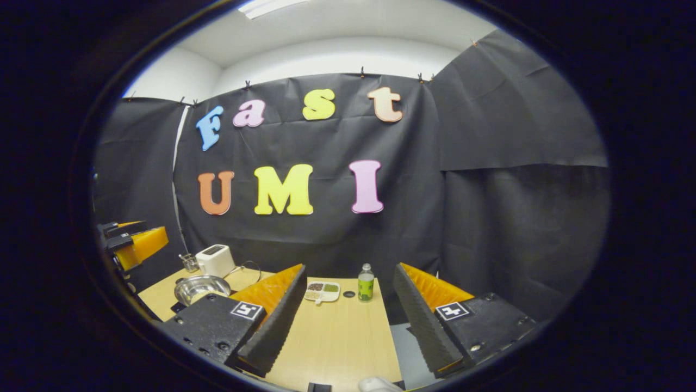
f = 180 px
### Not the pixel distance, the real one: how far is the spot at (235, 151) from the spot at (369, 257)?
1103 mm.

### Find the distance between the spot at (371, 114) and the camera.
934 mm.

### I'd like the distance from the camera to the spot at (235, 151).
888 mm.

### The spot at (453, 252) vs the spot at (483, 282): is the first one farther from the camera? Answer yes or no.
Yes.

